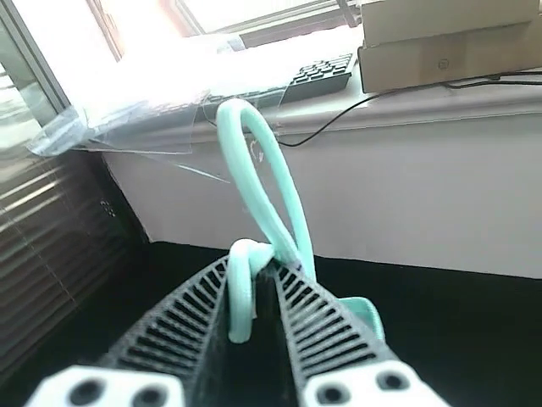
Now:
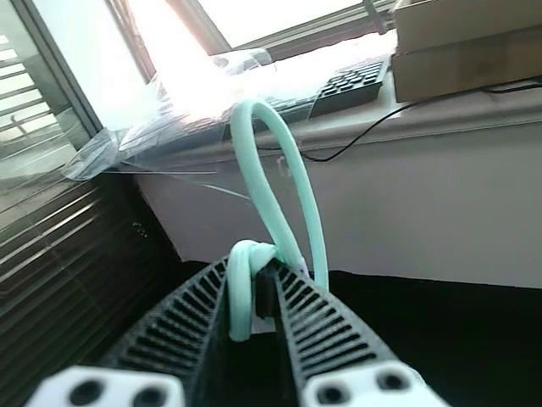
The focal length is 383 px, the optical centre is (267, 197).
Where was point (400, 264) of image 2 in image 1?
[361, 248]
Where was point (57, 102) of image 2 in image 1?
[21, 77]
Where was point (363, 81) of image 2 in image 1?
[333, 71]
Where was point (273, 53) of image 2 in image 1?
[246, 40]
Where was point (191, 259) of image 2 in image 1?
[160, 240]
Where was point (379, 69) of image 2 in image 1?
[348, 60]
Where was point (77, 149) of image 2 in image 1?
[42, 125]
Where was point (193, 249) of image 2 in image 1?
[163, 230]
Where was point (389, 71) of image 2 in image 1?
[356, 63]
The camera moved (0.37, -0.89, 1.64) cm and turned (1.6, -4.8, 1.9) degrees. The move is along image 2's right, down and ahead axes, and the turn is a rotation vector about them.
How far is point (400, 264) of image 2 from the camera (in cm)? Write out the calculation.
Match in image 1: (361, 248)
Lens distortion: small
With the camera's turn undone = (361, 248) rotated by (-1.6, 4.8, -1.9) degrees = (398, 257)
Parallax in y = 257 - 264 = -7 px, too small to triangulate
Estimated depth ~ 56.8 cm
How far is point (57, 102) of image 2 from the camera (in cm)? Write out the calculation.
Match in image 1: (21, 77)
Lens distortion: small
With the camera's turn undone = (21, 77) rotated by (-1.6, 4.8, -1.9) degrees = (62, 101)
Parallax in x = 62 - 57 = 5 px, too small to triangulate
Estimated depth ~ 68.0 cm
